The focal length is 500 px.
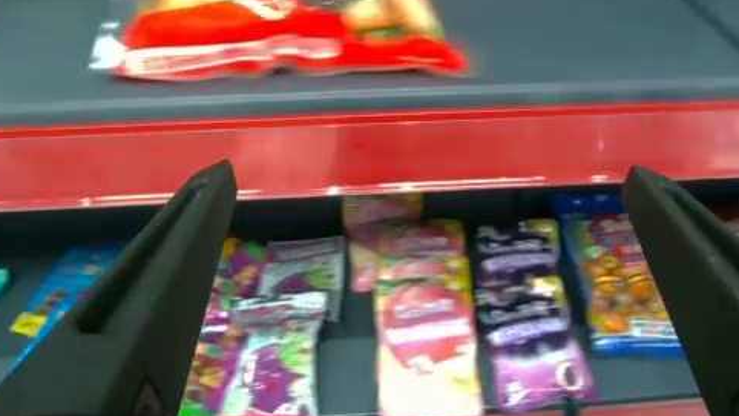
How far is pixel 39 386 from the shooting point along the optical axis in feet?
0.236

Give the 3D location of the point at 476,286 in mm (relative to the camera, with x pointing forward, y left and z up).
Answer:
(644, -137, -101)

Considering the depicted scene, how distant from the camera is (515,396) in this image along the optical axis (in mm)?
550

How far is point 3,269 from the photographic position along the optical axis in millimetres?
661

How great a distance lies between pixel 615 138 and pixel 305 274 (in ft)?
1.605

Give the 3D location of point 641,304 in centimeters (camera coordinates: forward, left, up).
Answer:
(59.1, -32.7, -11.6)

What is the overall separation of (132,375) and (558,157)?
208mm

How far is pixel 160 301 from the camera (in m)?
0.088

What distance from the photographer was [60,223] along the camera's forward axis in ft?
2.367

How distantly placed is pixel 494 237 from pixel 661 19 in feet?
1.383

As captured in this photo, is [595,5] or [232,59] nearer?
[232,59]

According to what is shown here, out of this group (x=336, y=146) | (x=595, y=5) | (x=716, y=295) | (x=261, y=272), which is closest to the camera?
(x=716, y=295)

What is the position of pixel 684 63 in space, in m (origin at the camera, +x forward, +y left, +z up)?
(0.258, -0.167, 0.076)

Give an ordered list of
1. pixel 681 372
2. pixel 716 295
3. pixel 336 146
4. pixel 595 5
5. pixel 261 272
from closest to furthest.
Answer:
pixel 716 295 → pixel 336 146 → pixel 595 5 → pixel 681 372 → pixel 261 272

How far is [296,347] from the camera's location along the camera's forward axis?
57.9 centimetres

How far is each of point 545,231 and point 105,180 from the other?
1.874ft

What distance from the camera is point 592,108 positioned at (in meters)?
0.234

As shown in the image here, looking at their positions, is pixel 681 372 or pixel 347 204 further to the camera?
pixel 347 204

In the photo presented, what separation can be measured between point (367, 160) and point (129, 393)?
173mm

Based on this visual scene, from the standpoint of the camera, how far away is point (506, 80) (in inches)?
9.80

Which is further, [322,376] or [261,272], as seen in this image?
[261,272]

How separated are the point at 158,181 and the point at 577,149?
0.653 feet

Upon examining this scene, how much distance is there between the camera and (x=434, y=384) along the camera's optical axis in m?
0.561
